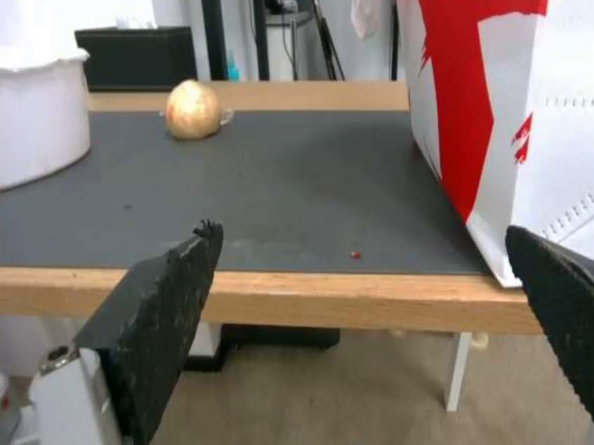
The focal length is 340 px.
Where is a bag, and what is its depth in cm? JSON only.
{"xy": [541, 83], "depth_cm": 20.8}
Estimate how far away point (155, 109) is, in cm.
64.0
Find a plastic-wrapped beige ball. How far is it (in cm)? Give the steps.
Position in the image: (193, 113)
Endpoints: (166, 109), (221, 109)
Size in the image = 221 - 166 = 55 px
Real size ≈ 7.5 cm
Depth = focal length * real size / size in the image = 340 * 7.5 / 55 = 46.4 cm
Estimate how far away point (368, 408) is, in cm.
108.9
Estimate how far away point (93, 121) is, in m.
0.574
